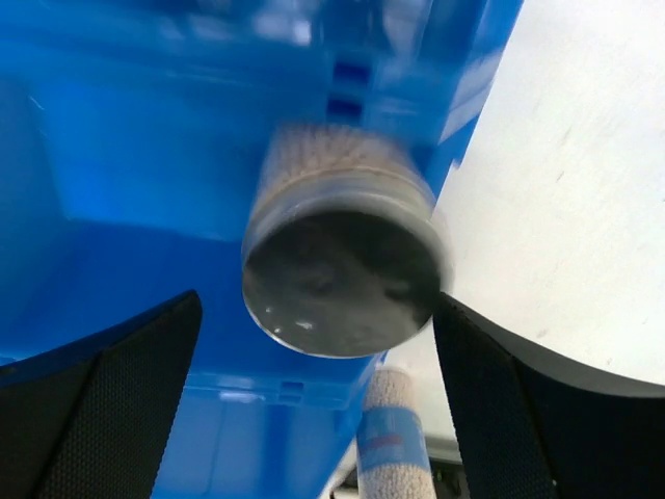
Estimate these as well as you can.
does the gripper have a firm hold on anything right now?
it doesn't look like it, since there's a gap between the left finger and the round-ended thing in the middle.

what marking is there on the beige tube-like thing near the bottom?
a light blue band around it

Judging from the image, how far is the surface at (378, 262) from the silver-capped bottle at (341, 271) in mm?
About 10 millimeters

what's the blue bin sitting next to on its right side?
the blue bin is next to a pale, whitish surface.

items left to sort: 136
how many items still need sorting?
136 items

